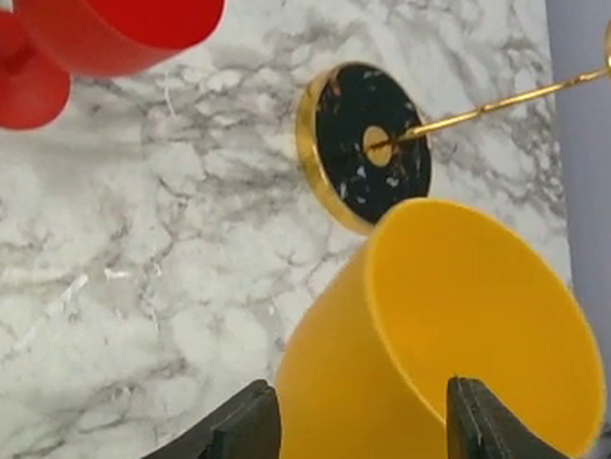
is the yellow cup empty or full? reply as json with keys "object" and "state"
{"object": "yellow cup", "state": "empty"}
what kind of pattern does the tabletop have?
white with grey marble veining
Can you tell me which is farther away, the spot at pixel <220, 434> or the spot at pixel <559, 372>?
the spot at pixel <559, 372>
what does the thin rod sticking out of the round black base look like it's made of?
gold-coloured metal
